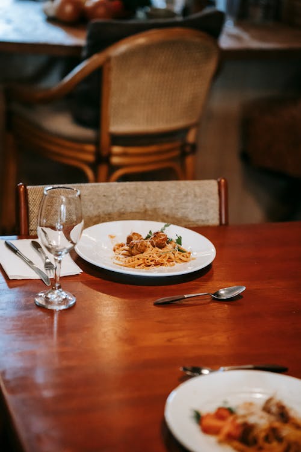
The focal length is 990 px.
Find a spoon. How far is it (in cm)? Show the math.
Pixel: (247, 366)
Edges: (180, 370), (287, 367)
Size in pixels = √((287 − 180)² + (370 − 367)²) = 107 px
Real size ≈ 16.5 cm
Depth = focal length × real size / size in pixels = 990 × 16.5 / 107 = 152.7 cm
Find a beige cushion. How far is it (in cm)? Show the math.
Pixel: (141, 202)
Edges: (29, 202), (218, 202)
Size in pixels = 218 − 29 = 189 px
Real size ≈ 42.5 cm
Depth = focal length × real size / size in pixels = 990 × 42.5 / 189 = 222.6 cm
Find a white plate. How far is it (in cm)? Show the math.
Pixel: (120, 229)
Edges: (80, 241), (215, 252)
Size in pixels = √((215 − 80)² + (252 − 241)²) = 135 px
Real size ≈ 26.4 cm
Depth = focal length × real size / size in pixels = 990 × 26.4 / 135 = 193.6 cm
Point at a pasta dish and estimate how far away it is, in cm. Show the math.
Pixel: (150, 251)
Edges: (114, 252), (189, 251)
Size in pixels = √((189 − 114)² + (252 − 251)²) = 75 px
Real size ≈ 14.3 cm
Depth = focal length × real size / size in pixels = 990 × 14.3 / 75 = 188.8 cm
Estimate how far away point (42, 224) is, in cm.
169.5
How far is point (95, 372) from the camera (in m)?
1.518
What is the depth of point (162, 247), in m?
1.891
